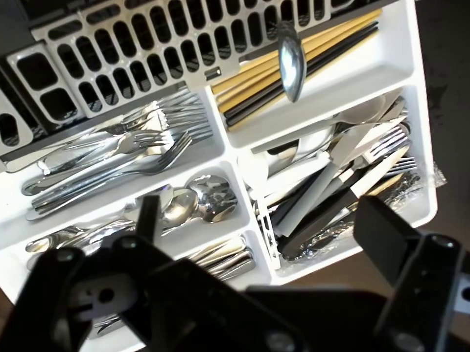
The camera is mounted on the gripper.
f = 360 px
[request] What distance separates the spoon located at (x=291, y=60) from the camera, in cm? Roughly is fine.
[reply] 22
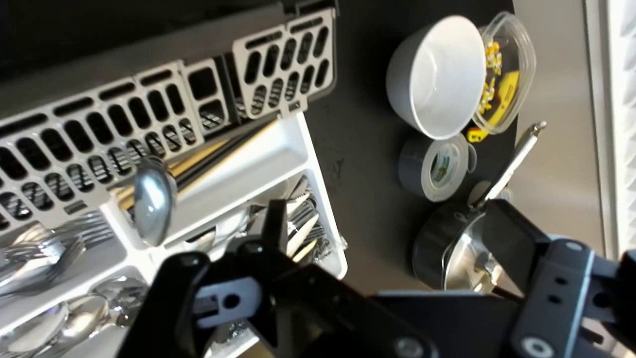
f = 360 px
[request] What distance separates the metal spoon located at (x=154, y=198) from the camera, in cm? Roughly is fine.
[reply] 23
